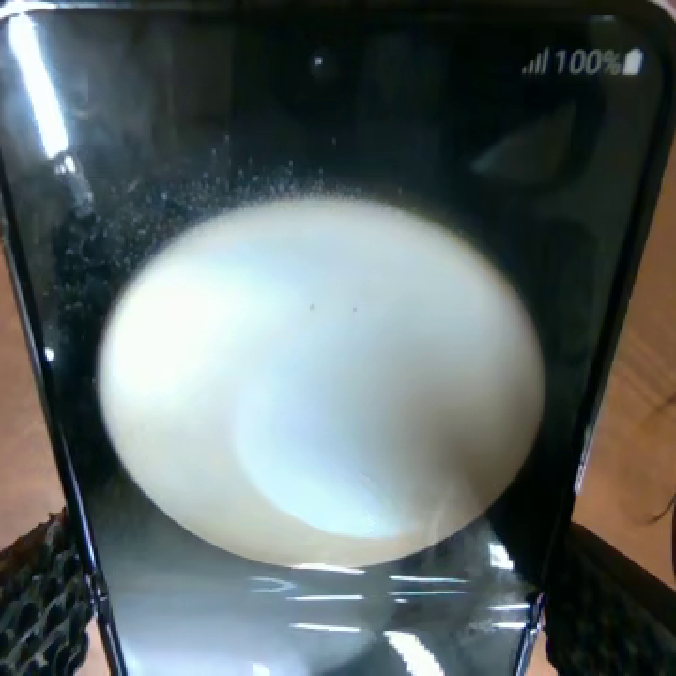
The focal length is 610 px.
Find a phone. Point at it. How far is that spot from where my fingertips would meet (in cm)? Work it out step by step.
Where the fingertips would meet: at (323, 554), depth ≈ 9.5 cm
Phone: at (481, 113), depth ≈ 6.3 cm
Ahead = object depth - fingertip depth = 6.3 - 9.5 = -3.2 cm
Right of the fingertips ≈ 1.7 cm
Down from the fingertips ≈ -5.7 cm
Distance = √(ahead² + right² + down²) = √((-3.2)² + 1.7² + (-5.7)²) = 6.8 cm
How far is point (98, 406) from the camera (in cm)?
8.0
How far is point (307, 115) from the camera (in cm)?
6.5
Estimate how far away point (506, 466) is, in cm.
8.3
